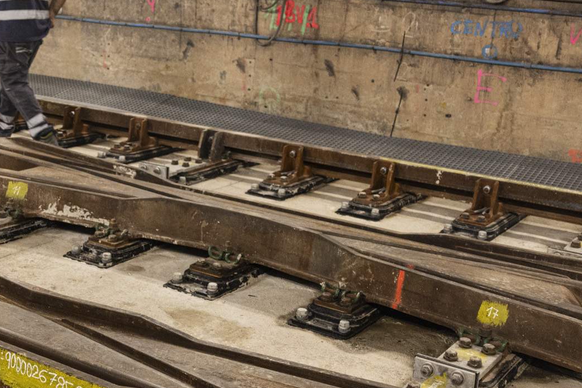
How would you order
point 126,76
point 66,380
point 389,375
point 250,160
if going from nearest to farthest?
1. point 66,380
2. point 389,375
3. point 250,160
4. point 126,76

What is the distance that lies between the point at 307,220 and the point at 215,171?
198 centimetres

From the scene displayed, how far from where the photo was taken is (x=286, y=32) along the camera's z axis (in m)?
10.2

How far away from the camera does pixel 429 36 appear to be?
949 cm

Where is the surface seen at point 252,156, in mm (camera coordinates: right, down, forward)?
(-350, -335, 7992)

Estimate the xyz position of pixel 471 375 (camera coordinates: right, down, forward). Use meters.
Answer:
(0.74, 0.76, 3.90)

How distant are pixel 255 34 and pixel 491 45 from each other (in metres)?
2.70

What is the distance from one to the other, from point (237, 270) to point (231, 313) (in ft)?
1.59

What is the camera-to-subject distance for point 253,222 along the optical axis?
16.9 ft

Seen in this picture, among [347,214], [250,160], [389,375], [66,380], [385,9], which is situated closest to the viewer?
[66,380]

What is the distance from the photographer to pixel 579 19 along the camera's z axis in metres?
8.77

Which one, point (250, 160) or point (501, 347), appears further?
point (250, 160)

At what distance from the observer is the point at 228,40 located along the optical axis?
1061cm

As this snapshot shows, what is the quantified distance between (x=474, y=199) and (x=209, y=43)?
16.5ft

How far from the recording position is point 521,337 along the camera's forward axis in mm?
4289

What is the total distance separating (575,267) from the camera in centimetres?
514

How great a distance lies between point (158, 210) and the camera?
17.8 feet

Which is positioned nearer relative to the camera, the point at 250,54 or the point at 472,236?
the point at 472,236

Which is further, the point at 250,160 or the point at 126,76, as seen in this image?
the point at 126,76

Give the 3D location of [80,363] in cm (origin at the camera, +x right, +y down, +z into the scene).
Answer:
(-71, 57, 298)

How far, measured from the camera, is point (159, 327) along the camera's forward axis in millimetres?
3749

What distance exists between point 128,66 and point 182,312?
7239mm

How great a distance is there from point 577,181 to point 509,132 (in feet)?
3.74
